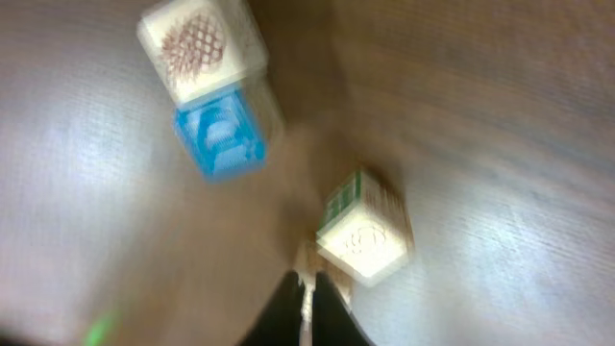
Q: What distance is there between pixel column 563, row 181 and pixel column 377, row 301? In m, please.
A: ~0.116 m
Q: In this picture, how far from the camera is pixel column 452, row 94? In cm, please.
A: About 12.8 cm from the camera.
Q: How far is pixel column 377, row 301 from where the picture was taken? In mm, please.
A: The camera is 191 mm from pixel column 377, row 301.
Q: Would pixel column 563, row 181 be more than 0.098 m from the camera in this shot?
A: yep
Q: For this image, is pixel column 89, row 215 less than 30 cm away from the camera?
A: yep
